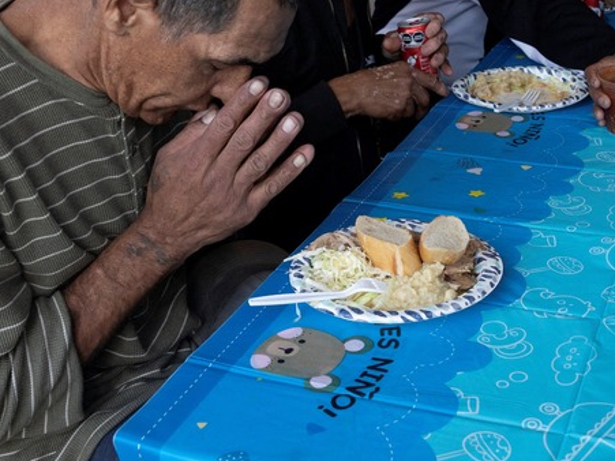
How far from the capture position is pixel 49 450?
127 cm

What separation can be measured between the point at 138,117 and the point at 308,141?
0.52 meters

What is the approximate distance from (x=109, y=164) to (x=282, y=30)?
32 cm

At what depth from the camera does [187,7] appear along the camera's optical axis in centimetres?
119

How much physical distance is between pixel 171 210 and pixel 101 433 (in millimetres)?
321

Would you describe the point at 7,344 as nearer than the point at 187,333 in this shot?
Yes

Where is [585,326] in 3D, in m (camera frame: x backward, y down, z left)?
(-1.11, 0.12, -0.35)

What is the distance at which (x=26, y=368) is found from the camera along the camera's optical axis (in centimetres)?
119

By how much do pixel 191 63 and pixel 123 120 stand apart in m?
0.16

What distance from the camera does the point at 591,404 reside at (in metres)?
0.98

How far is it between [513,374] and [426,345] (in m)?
0.12

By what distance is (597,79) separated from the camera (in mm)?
1720

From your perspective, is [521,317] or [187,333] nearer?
[521,317]

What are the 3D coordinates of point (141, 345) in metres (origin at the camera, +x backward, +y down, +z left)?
(-1.46, 0.18, 0.26)

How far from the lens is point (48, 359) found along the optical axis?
122 centimetres

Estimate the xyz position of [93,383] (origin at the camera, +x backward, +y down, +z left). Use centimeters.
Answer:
(-138, 22, 31)

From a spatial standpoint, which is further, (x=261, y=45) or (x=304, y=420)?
(x=261, y=45)

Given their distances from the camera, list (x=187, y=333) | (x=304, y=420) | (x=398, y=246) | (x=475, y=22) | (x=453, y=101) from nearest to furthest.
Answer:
(x=304, y=420), (x=398, y=246), (x=187, y=333), (x=453, y=101), (x=475, y=22)

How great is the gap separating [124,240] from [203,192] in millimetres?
135

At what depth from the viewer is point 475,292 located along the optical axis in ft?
3.79

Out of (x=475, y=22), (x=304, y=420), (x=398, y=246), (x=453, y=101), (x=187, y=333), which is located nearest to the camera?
(x=304, y=420)

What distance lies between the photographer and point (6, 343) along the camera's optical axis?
1.15 metres

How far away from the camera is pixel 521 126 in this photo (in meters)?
1.78
